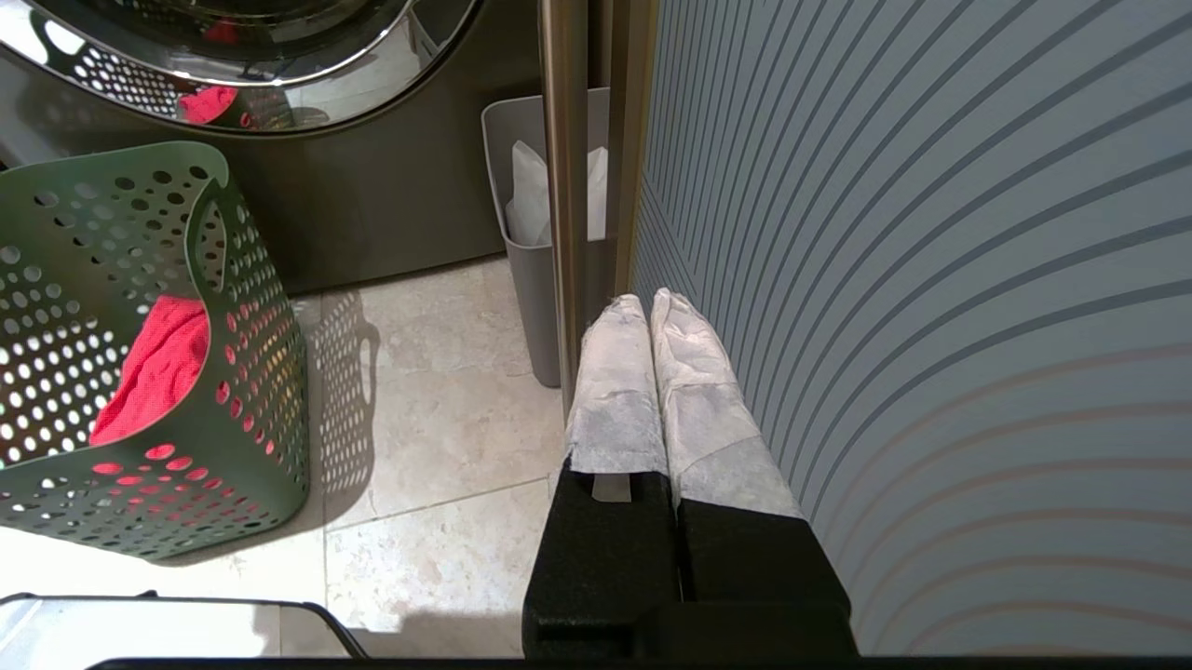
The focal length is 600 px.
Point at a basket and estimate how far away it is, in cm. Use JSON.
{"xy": [234, 447], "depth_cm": 58.6}
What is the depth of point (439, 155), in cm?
78.9
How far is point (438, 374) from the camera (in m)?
0.858
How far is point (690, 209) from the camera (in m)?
0.370
